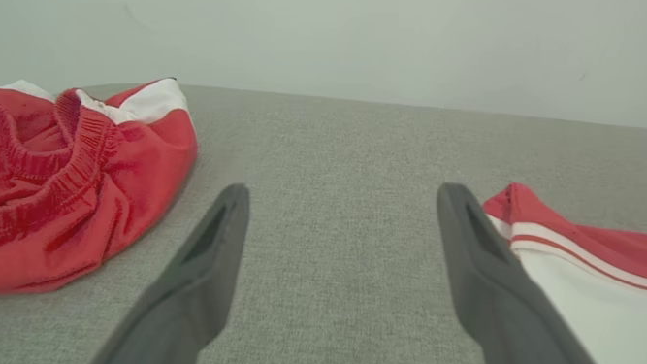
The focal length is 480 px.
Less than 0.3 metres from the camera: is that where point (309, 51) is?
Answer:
No
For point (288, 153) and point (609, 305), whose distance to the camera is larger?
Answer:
Point (288, 153)
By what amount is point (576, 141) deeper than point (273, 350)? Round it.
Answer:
0.18 metres
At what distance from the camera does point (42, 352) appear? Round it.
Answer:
0.20 metres
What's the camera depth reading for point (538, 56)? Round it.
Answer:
0.57 metres
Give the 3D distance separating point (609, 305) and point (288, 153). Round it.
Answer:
0.22 metres
